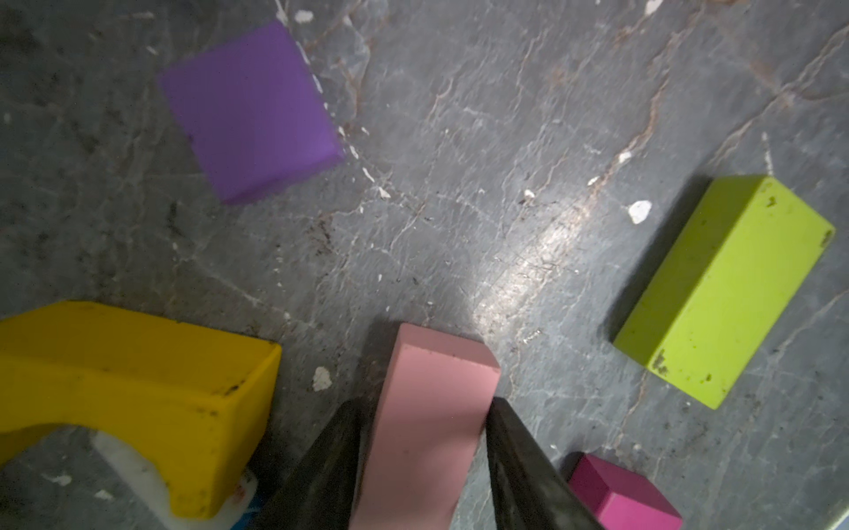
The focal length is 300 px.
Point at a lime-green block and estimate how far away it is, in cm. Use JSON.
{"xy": [750, 245], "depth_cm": 8.3}
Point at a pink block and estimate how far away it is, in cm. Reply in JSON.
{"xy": [443, 374], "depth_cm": 8.0}
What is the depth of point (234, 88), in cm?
6.6
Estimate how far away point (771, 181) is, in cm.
8.1
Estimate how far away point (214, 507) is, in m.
0.067
